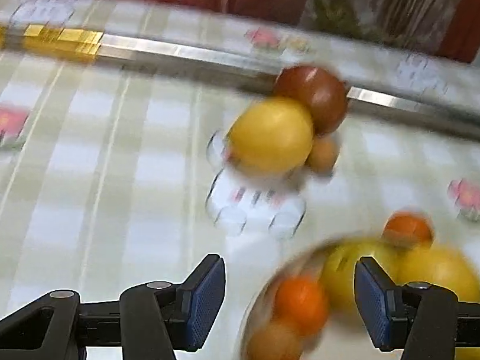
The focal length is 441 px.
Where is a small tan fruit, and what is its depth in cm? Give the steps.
Pixel: (324, 153)
Endpoints: (316, 173), (331, 134)
Size in pixels = sqrt((331 - 316)**2 + (173 - 134)**2) = 42 px
Physical size ~ 3.3 cm
Depth = focal length * physical size / size in pixels = 441 * 3.3 / 42 = 34.6 cm
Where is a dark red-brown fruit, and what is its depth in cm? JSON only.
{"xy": [314, 96], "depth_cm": 33.4}
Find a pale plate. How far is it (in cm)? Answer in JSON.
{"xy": [250, 330], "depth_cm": 21.0}
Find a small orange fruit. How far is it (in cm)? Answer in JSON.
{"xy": [407, 229], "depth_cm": 28.8}
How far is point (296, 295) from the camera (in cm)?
21.3
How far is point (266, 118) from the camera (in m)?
0.299
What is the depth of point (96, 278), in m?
0.225
